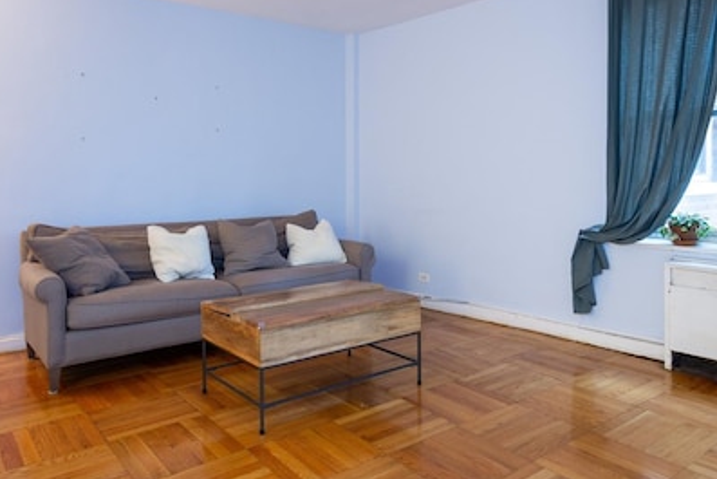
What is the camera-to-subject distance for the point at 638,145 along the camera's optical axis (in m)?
3.43

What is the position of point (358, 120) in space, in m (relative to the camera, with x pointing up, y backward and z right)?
(1.12, -5.54, 0.01)

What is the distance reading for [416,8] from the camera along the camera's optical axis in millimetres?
4587

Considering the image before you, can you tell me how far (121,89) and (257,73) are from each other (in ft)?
3.63

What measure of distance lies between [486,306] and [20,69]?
3.59 metres

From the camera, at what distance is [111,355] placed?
3.40 m

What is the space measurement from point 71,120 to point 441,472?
336 cm

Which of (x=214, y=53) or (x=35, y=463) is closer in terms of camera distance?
(x=35, y=463)

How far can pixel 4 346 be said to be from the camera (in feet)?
13.1

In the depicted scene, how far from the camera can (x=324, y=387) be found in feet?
10.2

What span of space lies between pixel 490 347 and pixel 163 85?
3003 millimetres

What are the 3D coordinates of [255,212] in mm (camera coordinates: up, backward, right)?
(233, -5014, -850)

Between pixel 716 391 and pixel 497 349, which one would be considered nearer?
pixel 716 391

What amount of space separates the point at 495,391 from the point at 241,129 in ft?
9.69

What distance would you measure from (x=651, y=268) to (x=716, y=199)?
21.2 inches

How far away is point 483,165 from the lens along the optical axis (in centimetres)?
446

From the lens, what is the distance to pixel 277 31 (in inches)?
197

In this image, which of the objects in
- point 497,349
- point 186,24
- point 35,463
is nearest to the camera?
point 35,463

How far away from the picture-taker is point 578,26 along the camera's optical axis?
376 cm

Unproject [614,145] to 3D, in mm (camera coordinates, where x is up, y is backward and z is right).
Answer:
(574, -3529, 1564)

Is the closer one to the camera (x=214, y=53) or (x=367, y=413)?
(x=367, y=413)

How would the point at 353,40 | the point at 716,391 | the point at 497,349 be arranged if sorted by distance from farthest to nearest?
the point at 353,40
the point at 497,349
the point at 716,391

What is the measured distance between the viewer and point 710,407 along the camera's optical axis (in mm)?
2824
